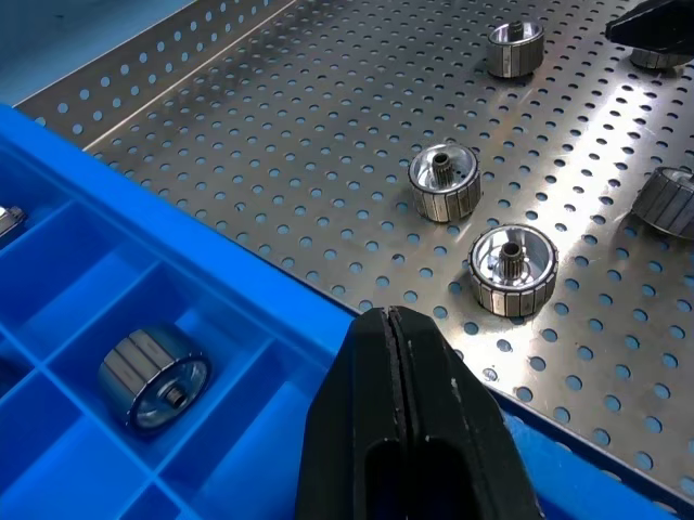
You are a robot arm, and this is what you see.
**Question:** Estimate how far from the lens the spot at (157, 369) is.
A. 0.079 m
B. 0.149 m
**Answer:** B.

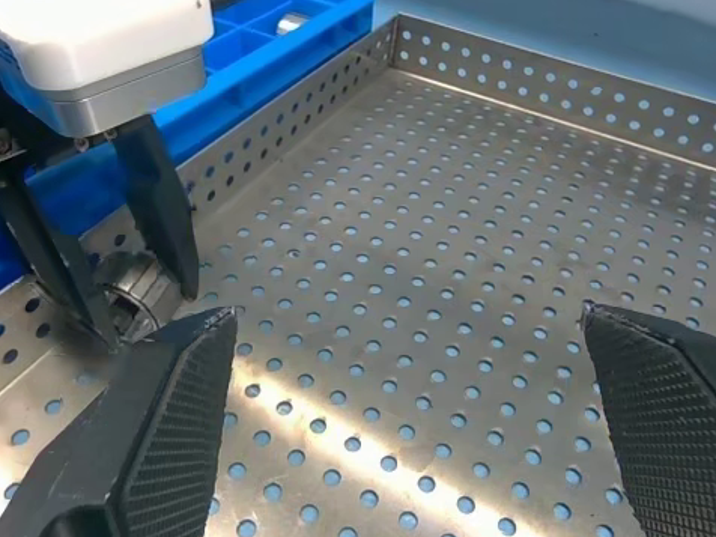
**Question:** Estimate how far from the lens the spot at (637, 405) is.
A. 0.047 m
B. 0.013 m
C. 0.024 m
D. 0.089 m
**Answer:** D.

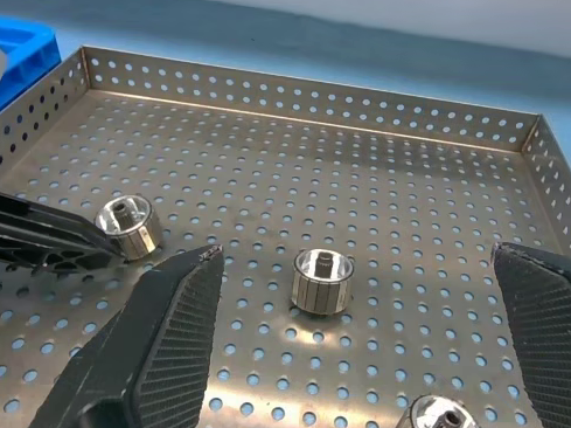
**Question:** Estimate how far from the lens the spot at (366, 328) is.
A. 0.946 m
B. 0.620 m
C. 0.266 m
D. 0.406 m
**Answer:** C.

